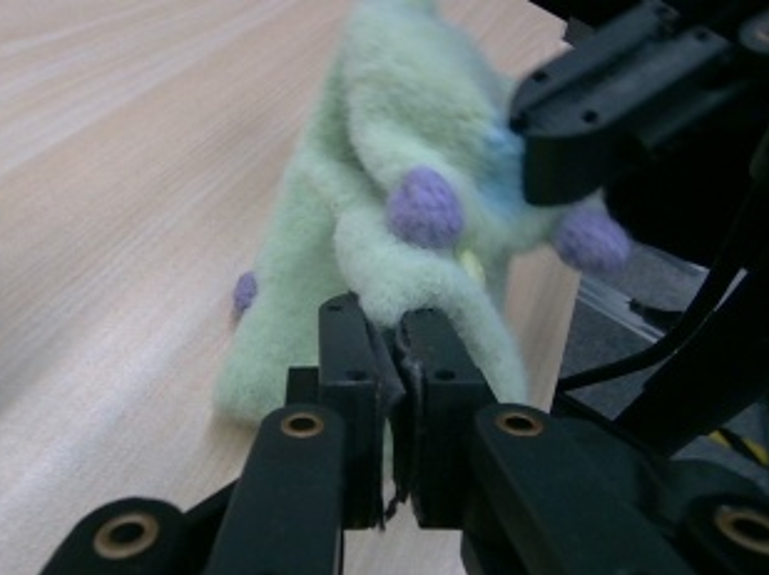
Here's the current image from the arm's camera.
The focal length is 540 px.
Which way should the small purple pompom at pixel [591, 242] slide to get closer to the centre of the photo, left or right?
Left
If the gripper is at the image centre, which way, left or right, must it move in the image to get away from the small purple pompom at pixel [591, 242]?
Left
